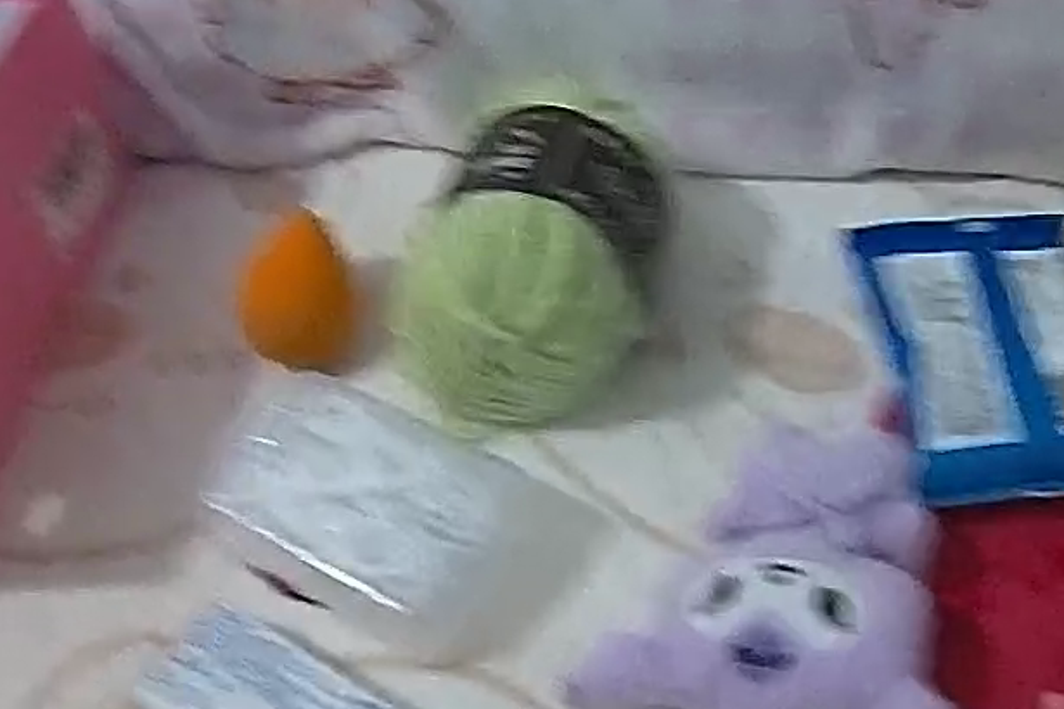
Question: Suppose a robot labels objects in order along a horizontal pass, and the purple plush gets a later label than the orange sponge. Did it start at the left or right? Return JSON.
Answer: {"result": "left"}

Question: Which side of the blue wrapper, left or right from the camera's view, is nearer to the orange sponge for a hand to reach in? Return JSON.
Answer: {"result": "left"}

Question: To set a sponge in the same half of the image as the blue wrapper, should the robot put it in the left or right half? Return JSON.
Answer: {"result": "right"}

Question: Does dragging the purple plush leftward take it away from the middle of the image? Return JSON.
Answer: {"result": "no"}

